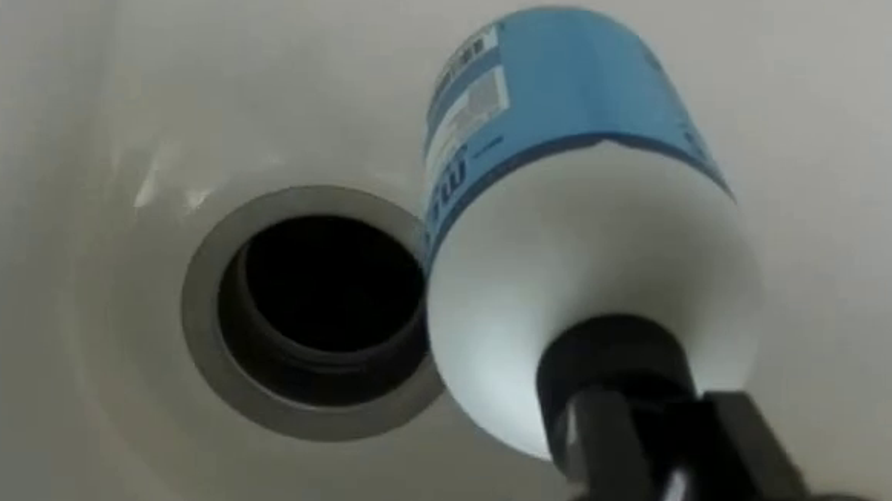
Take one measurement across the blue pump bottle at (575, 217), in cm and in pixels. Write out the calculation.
Actual size ≈ 5.5 cm
Edge pixels: (426, 278), (714, 161)
Size in the image = √((714 − 426)² + (278 − 161)²) = 311 px
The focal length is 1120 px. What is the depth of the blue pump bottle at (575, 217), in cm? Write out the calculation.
Depth = focal length × actual size ÷ size in the image = 1120 × 5.5 ÷ 311 = 19.8 cm
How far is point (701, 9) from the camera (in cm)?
38.2
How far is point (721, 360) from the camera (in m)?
0.197
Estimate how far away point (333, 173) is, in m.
0.414
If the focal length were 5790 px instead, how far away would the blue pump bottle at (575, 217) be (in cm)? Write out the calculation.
Depth = focal length × actual size ÷ size in the image = 5790 × 5.5 ÷ 311 = 102.4 cm
